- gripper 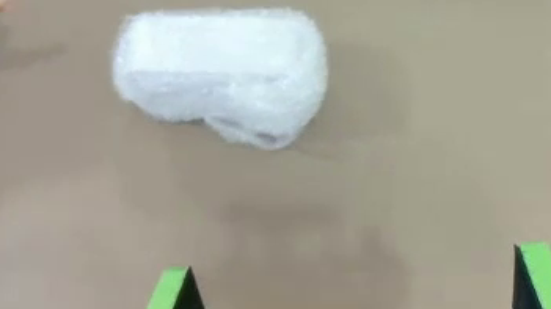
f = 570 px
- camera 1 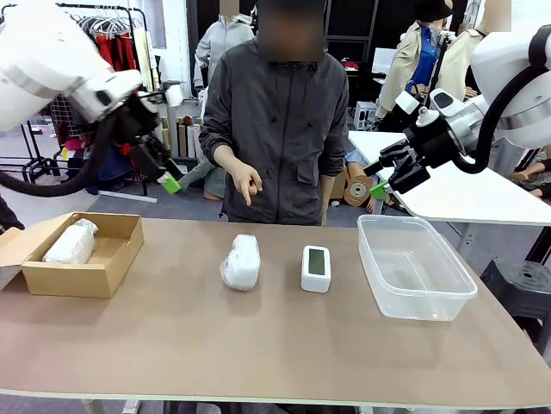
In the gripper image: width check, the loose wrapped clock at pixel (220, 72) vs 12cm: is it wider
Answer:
No.
